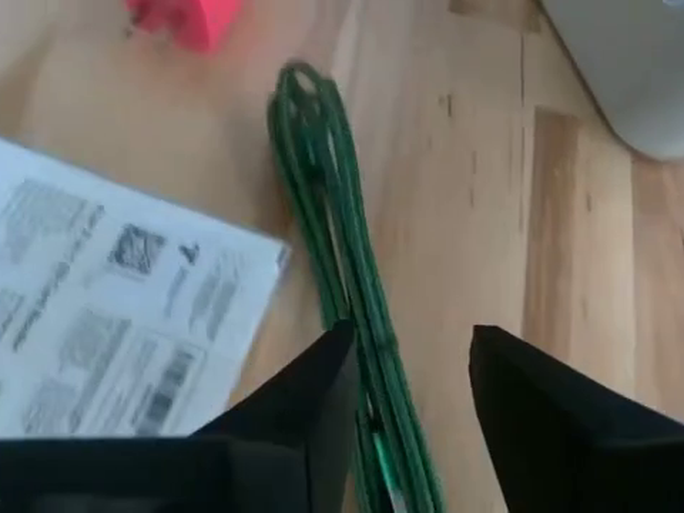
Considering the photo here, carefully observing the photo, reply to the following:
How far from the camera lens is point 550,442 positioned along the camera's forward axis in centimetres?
6.5

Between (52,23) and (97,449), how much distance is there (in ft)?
0.66

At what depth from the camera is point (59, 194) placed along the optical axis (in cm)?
14.3

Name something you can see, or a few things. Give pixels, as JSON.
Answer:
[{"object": "pink cube", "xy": [188, 19]}]

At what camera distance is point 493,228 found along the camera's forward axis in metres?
0.17

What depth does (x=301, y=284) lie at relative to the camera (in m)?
0.16

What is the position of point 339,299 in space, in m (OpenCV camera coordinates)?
(0.000, 0.013, 0.144)

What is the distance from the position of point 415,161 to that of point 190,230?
0.279 feet

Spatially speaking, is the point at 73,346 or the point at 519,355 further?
the point at 73,346

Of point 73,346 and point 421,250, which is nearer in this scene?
point 73,346

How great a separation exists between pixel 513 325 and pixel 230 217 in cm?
10.5

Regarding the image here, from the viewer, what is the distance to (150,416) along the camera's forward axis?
126mm

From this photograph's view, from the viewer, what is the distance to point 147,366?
13.0cm

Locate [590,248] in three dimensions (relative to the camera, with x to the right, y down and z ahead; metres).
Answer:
(0.095, -0.003, 0.169)

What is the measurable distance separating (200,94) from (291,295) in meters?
0.09

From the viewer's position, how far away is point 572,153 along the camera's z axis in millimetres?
183

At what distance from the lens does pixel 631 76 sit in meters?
0.18

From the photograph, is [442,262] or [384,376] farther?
[442,262]
